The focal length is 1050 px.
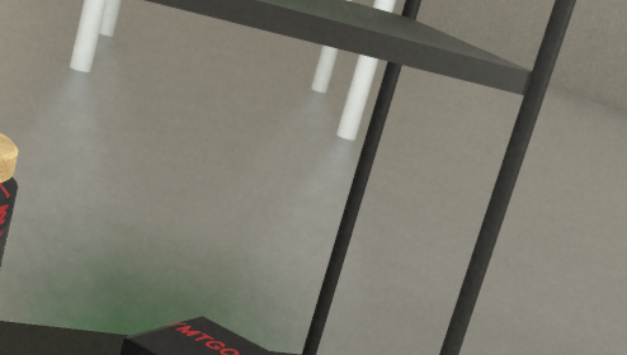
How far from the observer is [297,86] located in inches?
73.29

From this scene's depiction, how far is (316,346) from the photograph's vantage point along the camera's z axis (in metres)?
0.673

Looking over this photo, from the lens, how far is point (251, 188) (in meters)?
1.096

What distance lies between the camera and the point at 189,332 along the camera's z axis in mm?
592

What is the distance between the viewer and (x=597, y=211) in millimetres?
1510

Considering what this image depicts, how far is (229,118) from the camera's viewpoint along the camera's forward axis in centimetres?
141.7

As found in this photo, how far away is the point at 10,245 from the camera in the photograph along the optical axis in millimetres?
758

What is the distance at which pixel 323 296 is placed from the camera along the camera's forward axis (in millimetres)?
665

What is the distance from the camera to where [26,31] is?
1636 mm
